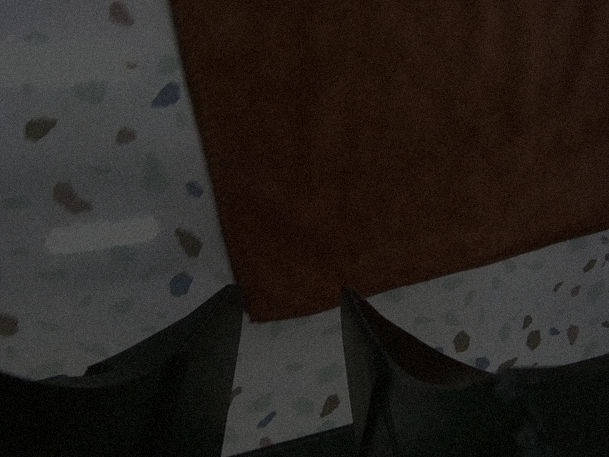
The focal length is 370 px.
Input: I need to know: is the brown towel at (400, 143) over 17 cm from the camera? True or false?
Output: True
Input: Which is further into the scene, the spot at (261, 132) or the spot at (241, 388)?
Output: The spot at (241, 388)
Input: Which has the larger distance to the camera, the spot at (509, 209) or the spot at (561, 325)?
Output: The spot at (561, 325)
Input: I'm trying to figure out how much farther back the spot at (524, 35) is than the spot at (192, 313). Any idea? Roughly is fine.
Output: 11 cm
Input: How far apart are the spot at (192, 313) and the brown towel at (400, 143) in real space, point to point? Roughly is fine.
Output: 16 cm
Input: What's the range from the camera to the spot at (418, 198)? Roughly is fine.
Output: 23 cm
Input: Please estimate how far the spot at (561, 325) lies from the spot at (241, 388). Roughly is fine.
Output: 27 cm
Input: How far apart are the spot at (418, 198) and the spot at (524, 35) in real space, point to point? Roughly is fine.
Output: 11 cm
